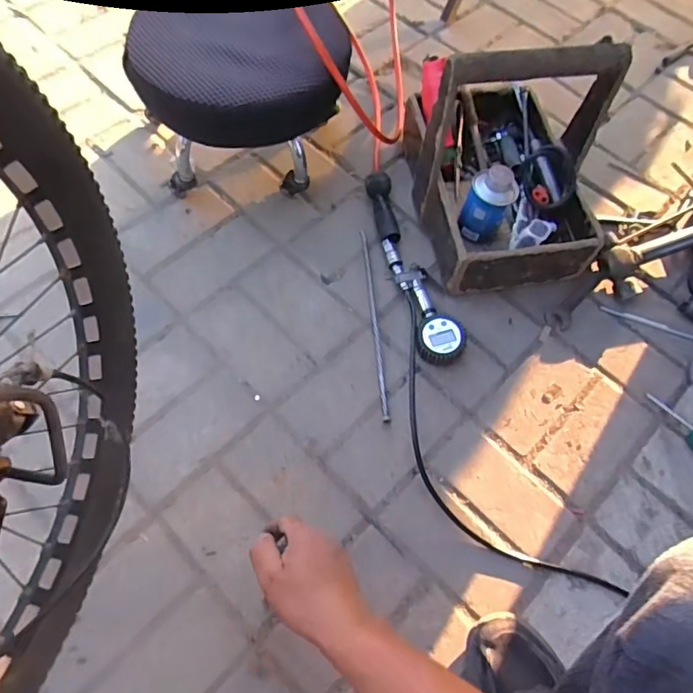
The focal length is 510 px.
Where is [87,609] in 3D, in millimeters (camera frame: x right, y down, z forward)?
(-302, 306, 601)

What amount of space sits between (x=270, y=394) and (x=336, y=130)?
1.720 ft

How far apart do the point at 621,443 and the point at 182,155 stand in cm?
76.9

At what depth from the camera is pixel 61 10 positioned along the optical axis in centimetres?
104.8

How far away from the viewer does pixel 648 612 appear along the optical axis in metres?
0.285

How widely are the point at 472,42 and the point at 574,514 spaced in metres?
0.935

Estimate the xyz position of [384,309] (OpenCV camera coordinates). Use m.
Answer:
(0.058, -0.057, 0.788)

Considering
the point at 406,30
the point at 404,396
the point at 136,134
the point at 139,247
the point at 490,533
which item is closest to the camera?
the point at 490,533

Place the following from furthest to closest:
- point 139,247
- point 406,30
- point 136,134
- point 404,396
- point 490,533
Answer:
point 406,30, point 136,134, point 139,247, point 404,396, point 490,533

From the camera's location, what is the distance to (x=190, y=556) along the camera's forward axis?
0.633 m

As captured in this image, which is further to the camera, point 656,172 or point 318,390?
point 656,172

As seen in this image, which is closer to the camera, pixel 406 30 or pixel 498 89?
pixel 498 89

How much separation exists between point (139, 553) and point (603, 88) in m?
0.847

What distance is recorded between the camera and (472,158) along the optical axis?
86.0 cm

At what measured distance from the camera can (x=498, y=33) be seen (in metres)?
1.091

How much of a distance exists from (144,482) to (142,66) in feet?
1.848

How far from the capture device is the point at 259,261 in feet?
2.679

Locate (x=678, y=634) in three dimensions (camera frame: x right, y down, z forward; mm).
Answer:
(173, 151, 269)

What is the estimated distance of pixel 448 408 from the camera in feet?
2.401

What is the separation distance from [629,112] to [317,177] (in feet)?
2.080

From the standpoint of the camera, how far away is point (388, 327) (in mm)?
775

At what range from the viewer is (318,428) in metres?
0.708

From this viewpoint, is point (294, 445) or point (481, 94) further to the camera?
point (481, 94)
